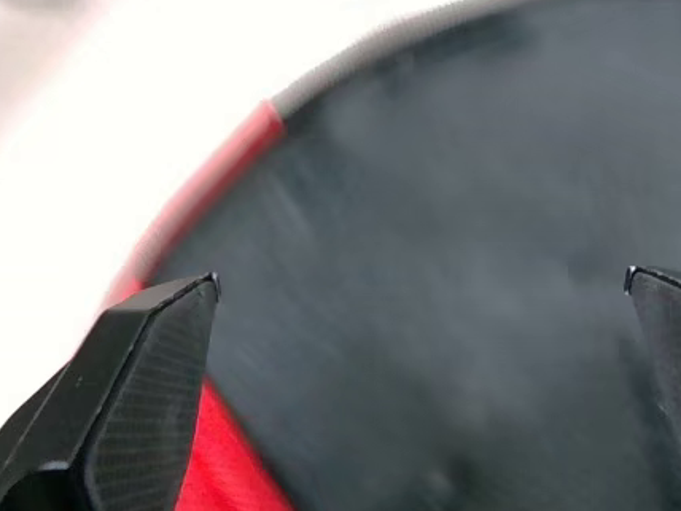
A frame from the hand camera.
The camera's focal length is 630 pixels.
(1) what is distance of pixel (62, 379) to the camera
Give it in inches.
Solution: About 2.7 in.
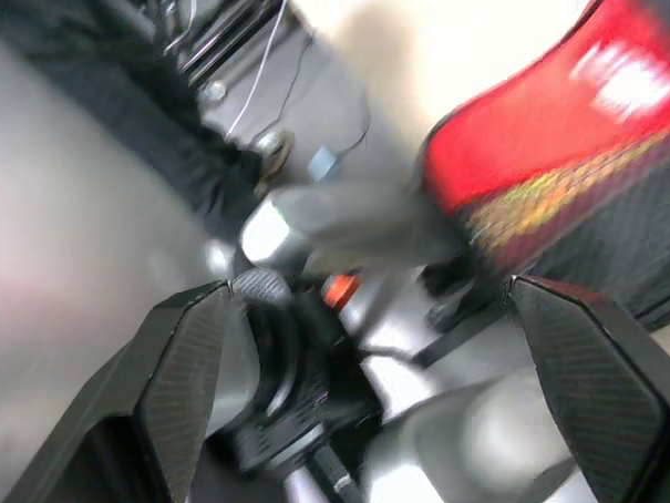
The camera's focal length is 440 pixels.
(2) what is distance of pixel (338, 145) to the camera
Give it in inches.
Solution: About 44.3 in.
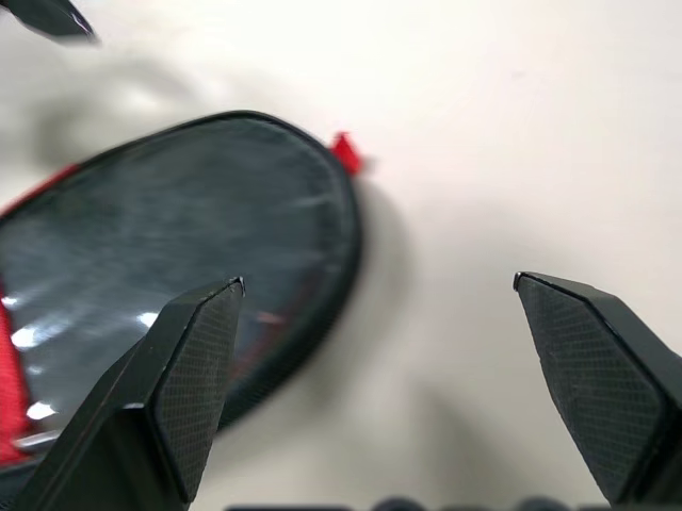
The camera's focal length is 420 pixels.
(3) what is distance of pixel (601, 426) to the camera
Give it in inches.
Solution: About 2.8 in.
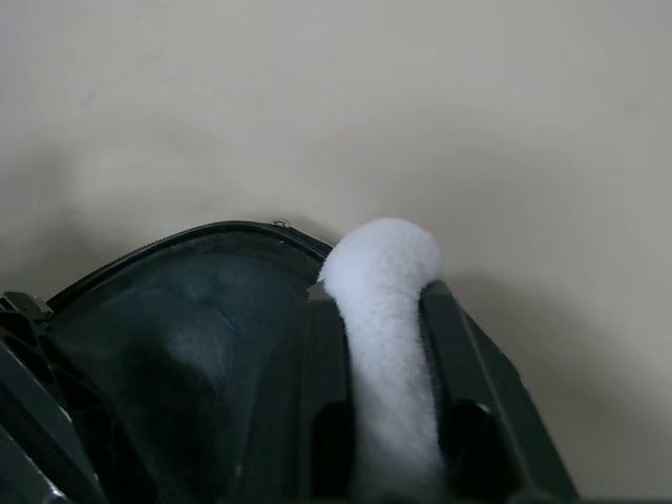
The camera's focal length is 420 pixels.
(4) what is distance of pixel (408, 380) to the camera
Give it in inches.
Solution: About 2.5 in.
